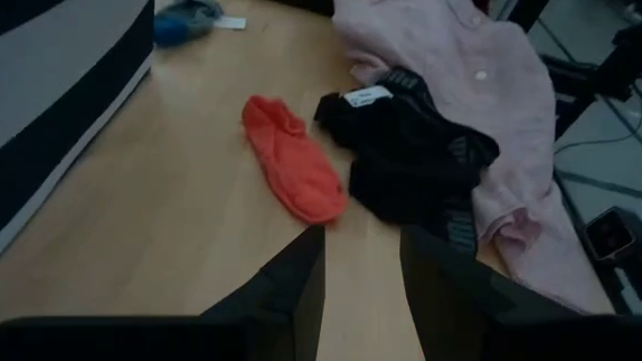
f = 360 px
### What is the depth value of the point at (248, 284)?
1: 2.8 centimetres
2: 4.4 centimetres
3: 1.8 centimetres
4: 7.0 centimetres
4

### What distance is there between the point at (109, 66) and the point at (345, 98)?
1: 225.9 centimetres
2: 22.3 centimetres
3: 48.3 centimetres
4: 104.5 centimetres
2

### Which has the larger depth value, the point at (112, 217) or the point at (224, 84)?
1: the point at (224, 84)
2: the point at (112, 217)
1

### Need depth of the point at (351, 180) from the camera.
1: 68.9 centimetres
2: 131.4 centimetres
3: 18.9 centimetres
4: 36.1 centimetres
4

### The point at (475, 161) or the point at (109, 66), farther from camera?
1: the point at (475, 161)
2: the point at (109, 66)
1

